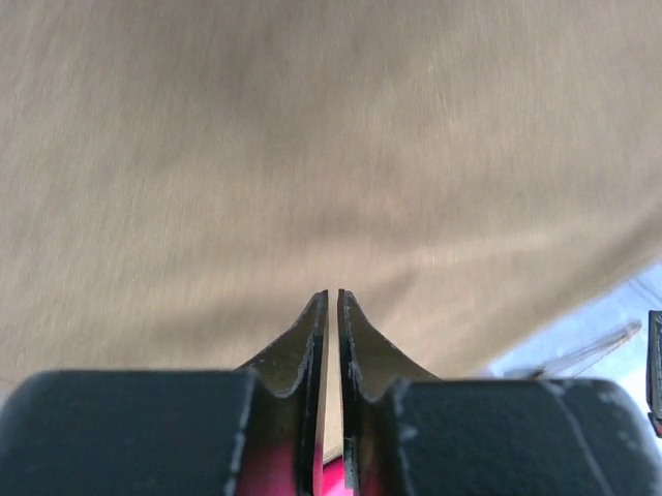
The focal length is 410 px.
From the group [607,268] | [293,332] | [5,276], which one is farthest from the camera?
[607,268]

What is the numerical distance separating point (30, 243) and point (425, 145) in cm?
16.7

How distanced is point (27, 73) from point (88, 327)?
0.116 meters

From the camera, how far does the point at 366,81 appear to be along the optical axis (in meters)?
0.156

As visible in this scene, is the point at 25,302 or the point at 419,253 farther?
the point at 419,253

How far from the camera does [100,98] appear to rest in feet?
0.411

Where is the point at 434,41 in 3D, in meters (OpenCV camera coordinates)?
(0.038, -0.080, 0.155)

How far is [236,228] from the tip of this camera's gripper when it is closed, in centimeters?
6.0

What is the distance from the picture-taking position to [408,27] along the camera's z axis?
0.147 m

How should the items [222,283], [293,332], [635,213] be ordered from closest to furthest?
[293,332] → [222,283] → [635,213]

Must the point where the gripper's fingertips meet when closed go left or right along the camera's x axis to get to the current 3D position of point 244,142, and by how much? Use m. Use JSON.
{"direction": "left", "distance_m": 0.033}

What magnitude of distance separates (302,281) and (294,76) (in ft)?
0.367

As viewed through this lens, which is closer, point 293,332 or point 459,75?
point 293,332

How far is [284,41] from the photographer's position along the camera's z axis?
5.30 inches

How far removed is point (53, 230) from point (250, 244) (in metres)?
0.077

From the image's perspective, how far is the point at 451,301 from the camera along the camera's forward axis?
305 mm

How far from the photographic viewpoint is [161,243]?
0.170m

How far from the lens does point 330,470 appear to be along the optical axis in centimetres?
45.0

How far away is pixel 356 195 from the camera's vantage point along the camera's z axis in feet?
0.637

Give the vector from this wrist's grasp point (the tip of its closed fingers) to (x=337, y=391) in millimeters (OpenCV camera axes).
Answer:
(2, 98, 183)

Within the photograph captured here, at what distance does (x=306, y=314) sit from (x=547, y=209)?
8.54 inches

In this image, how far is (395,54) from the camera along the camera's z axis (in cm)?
15.3

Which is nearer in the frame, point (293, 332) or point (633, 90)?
point (293, 332)

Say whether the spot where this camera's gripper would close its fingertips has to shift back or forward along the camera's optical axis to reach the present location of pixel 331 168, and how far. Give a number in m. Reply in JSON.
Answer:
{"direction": "forward", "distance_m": 0.029}

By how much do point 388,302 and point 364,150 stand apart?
0.124 m

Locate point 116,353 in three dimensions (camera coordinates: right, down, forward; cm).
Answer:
(-11.3, 5.3, 20.5)

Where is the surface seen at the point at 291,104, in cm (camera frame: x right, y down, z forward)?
(-1.7, -5.4, 15.1)
